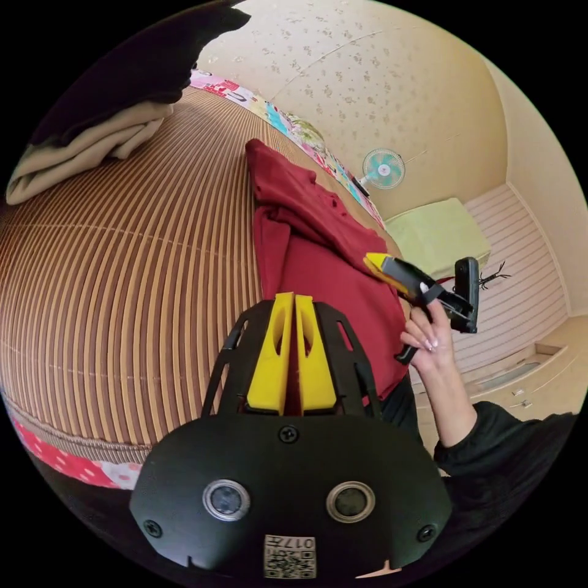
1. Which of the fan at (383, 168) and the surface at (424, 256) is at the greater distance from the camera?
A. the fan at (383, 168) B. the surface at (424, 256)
B
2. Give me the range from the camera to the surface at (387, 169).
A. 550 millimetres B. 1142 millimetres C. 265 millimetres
B
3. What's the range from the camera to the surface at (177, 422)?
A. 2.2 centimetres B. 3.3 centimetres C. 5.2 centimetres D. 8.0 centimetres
D
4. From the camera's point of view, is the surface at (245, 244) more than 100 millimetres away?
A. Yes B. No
A
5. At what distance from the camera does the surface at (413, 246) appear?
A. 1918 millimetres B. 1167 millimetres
A
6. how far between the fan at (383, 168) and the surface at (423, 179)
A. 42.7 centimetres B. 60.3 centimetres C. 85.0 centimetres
C
